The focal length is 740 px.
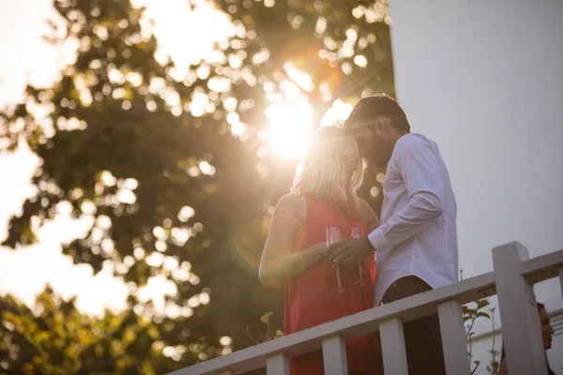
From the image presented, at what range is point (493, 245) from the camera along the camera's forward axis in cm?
539

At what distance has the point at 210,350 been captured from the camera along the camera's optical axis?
35.3ft

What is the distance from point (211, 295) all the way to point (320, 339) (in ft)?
24.8

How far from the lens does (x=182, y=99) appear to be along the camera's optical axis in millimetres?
11453

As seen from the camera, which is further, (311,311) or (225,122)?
(225,122)

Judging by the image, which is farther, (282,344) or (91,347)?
(91,347)

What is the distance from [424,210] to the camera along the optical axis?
3.01 metres

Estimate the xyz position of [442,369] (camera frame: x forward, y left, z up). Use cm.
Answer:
(281, -61, -69)

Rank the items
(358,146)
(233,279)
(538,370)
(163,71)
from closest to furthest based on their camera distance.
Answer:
(538,370) < (358,146) < (233,279) < (163,71)

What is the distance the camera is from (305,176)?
3510mm

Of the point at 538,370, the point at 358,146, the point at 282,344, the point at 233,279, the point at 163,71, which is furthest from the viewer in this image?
the point at 163,71

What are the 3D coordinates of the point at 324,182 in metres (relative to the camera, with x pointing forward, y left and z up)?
(3.44, -0.20, 0.02)

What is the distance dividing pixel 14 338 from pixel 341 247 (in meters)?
18.0

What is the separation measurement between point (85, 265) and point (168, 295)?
1.40 meters

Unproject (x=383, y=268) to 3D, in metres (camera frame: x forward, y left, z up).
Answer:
(3.12, -0.43, -0.34)

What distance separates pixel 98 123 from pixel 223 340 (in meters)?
3.61

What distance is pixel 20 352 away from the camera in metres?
16.4

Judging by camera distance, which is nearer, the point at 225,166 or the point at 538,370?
the point at 538,370

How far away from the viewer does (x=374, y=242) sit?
10.1ft

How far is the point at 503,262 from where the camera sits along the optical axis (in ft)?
7.94

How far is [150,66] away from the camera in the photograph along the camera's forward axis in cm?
1181

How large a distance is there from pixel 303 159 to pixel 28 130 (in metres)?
8.92

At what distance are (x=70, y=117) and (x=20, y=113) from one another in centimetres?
96
